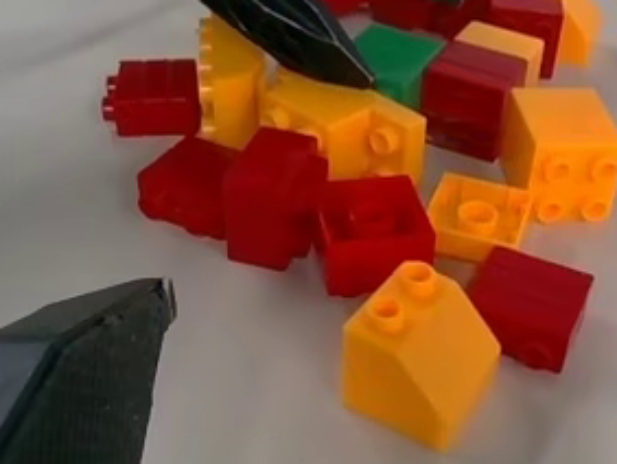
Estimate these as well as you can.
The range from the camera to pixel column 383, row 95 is 31.1 centimeters.
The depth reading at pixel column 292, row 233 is 26.4 centimeters.
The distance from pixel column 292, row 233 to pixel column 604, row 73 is 19.3 centimeters.
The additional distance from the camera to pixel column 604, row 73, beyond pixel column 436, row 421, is 16.2 centimeters.
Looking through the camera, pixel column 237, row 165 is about 26.1 centimeters away.
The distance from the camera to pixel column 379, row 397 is 22.2 centimeters.
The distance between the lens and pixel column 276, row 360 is 24.5 centimeters.
